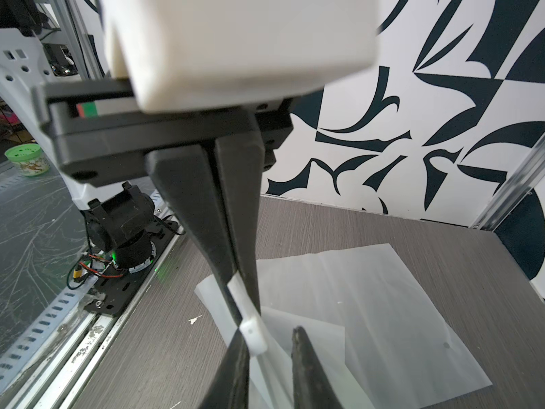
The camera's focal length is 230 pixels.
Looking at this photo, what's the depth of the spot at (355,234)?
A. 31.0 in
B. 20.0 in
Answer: B
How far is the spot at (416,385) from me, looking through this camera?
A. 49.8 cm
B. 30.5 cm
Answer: B
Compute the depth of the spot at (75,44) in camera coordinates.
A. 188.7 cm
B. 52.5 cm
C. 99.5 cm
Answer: B
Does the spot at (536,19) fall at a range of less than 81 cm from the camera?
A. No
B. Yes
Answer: B
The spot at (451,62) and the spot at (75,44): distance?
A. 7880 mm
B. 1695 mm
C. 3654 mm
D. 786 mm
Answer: D
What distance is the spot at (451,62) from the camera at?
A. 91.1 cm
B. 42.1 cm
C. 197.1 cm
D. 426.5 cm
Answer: B
